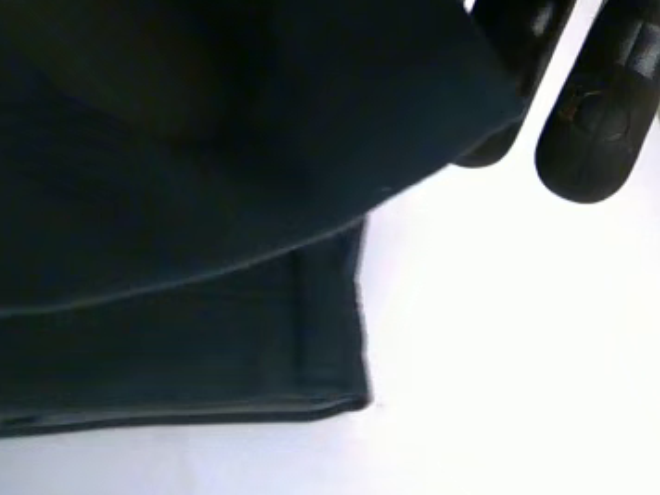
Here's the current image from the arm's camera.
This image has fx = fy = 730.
What is the true 3D distance from point (x=610, y=464) to point (x=497, y=193) in cm? Don't use digits.
=> eighteen centimetres
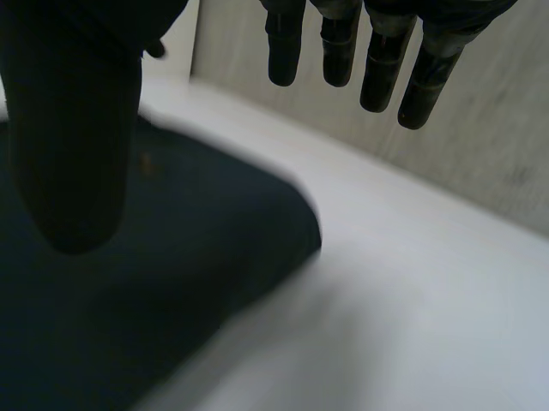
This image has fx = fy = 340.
What is the true 3D distance from point (x=527, y=235) to point (x=386, y=366) in cm? Don't use digits.
=> thirty-nine centimetres
